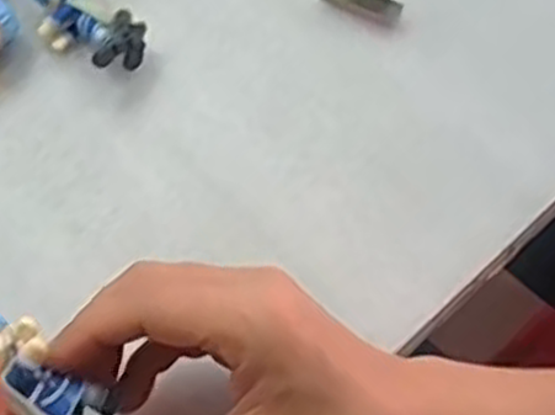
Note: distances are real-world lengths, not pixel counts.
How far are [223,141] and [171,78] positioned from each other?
39 millimetres

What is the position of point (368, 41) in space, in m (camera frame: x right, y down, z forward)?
(0.042, -0.076, 0.430)

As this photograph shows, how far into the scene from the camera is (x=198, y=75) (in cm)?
41.8

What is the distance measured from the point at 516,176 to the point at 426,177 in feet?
0.127

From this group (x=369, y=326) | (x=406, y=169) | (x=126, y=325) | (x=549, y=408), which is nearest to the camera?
(x=126, y=325)

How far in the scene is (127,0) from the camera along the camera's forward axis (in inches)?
17.15

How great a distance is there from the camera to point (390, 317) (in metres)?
0.370

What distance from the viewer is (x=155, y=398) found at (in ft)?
1.082

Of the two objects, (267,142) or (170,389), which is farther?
(267,142)

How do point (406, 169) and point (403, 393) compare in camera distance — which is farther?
point (406, 169)

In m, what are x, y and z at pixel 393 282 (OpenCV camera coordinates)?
(0.046, 0.030, 0.377)

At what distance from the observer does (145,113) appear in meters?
0.407

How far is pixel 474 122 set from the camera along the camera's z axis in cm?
41.9

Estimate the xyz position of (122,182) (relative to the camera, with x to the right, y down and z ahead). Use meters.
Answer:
(-0.066, -0.010, 0.390)

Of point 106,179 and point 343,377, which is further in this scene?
point 106,179

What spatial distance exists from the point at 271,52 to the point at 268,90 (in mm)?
20

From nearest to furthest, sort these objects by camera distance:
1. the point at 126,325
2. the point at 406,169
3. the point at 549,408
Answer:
the point at 126,325, the point at 549,408, the point at 406,169

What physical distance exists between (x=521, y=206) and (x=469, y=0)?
0.106 meters

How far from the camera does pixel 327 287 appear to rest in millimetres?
377

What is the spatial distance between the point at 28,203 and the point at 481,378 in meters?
0.191

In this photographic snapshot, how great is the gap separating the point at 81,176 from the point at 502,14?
209mm

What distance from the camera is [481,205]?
399mm

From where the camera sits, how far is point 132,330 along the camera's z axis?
28.9 cm
